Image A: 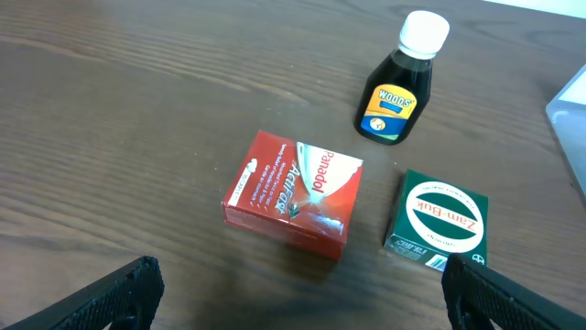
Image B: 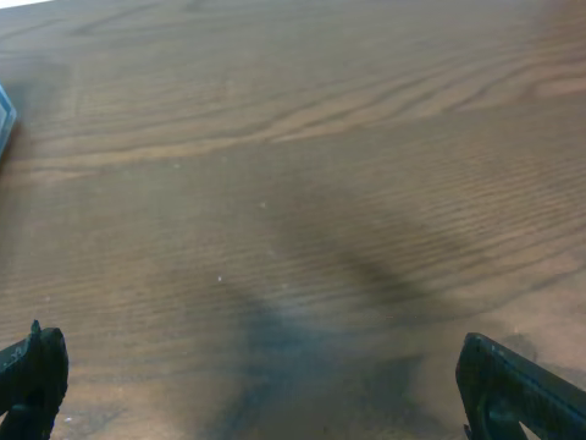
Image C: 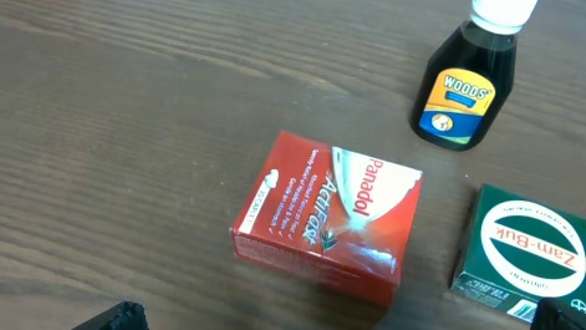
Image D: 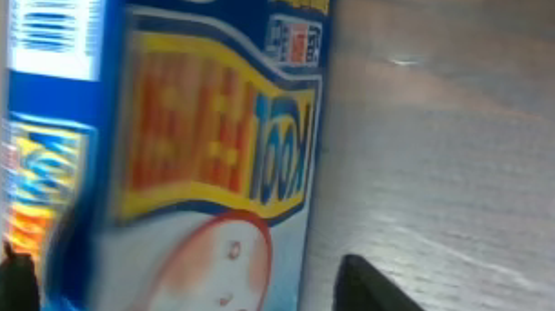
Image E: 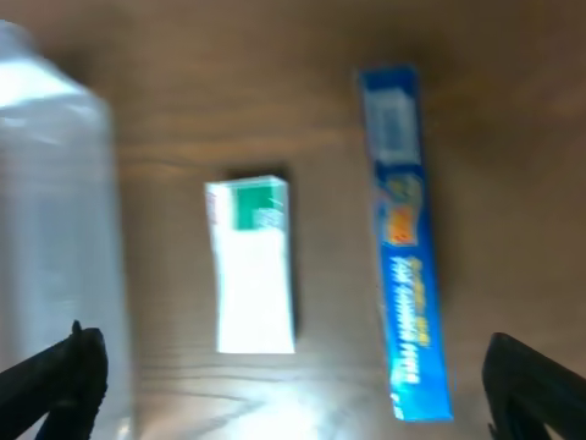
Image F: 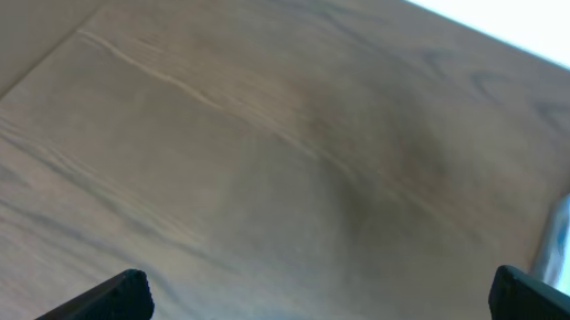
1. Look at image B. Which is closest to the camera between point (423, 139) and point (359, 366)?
point (359, 366)
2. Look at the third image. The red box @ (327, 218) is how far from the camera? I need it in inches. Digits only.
8.0
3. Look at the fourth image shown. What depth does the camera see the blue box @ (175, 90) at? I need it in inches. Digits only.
4.5
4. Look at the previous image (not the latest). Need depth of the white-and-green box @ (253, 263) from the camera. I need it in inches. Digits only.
10.9
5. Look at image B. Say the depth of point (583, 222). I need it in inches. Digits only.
10.3
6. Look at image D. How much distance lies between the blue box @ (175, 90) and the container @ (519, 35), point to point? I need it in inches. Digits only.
4.1
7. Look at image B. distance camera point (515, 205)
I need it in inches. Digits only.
10.7
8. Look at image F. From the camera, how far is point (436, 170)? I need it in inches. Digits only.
19.4
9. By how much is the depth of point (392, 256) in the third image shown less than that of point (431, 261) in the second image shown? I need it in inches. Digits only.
2.2
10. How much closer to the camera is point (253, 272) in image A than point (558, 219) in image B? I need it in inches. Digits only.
2.4
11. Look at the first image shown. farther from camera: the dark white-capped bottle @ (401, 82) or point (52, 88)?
point (52, 88)
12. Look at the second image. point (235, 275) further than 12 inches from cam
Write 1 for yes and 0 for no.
0
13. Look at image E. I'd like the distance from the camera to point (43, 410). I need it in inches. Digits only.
2.8
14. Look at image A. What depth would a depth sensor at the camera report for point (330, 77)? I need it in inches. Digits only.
13.3
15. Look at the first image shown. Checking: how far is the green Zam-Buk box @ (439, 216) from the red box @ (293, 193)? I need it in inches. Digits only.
4.2
